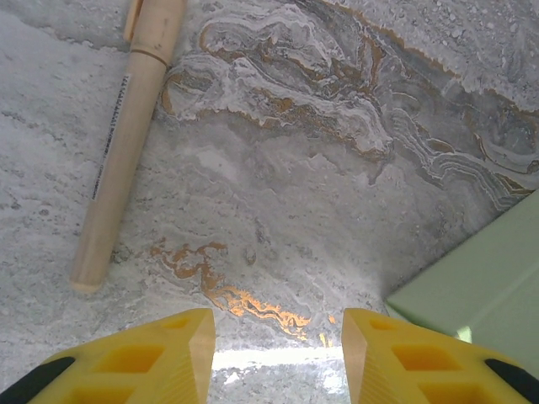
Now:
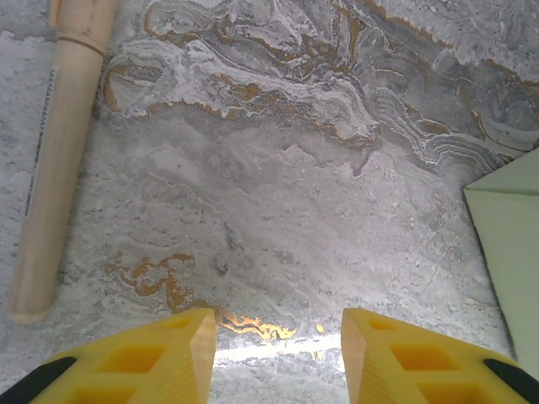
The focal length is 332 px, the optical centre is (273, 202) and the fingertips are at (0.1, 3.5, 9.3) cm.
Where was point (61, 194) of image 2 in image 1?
[124, 183]
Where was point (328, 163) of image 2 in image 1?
[347, 172]
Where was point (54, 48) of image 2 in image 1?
[125, 57]
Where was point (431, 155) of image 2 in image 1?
[437, 170]
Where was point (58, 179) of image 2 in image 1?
[122, 169]
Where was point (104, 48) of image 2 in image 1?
[168, 60]
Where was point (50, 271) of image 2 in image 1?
[107, 250]
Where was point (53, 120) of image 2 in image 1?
[124, 119]
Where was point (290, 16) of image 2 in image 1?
[322, 41]
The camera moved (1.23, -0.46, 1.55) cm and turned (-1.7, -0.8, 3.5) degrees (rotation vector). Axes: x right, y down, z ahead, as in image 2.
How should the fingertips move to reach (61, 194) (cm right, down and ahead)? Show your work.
Match in image 1: (124, 183)
Lens distortion: small
With the camera's turn undone = (124, 183) rotated by (1.7, 0.8, -3.5) degrees = (128, 182)
Parallax in x = 128 − 61 = 67 px
Pixels from centre = 128 − 273 = -145 px
Depth = (focal length × move right − pixels from centre × move ahead) ÷ parallax = (332 × 1.23 − (-145) × 1.55) ÷ 67 = (408.36 − (-224.75)) ÷ 67 = 633.11 ÷ 67 = 9.4 cm
Right of the camera = (x − centre x) × depth ÷ focal length = (61 − 273) × 9.4 ÷ 332 = -6.0 cm
Down from the camera = (y − centre y) × depth ÷ focal length = (194 − 202) × 9.4 ÷ 332 = -0.2 cm
From the fingertips = (right, down, depth) − fingertips = (-6.0, -0.2, 9.4) − (0.1, 3.5, 9.3) = (-6.1, -3.7, 0.1) cm
Between the fingers? no
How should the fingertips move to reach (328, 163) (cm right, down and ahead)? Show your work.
Match in image 1: (347, 172)
Lens distortion: small
With the camera's turn undone = (347, 172) rotated by (1.7, 0.8, -3.5) degrees = (350, 157)
Parallax in x = 350 − 328 = 22 px
Pixels from centre = 350 − 273 = 77 px
Depth = (focal length × move right − pixels from centre × move ahead) ÷ parallax = (332 × 1.23 − 77 × 1.55) ÷ 22 = (408.36 − 119.35) ÷ 22 = 289.01 ÷ 22 = 13.1 cm
Right of the camera = (x − centre x) × depth ÷ focal length = (328 − 273) × 13.1 ÷ 332 = 2.2 cm
Down from the camera = (y − centre y) × depth ÷ focal length = (163 − 202) × 13.1 ÷ 332 = -1.5 cm
From the fingertips = (right, down, depth) − fingertips = (2.2, -1.5, 13.1) − (0.1, 3.5, 9.3) = (2.1, -5.0, 3.8) cm
Between the fingers? no
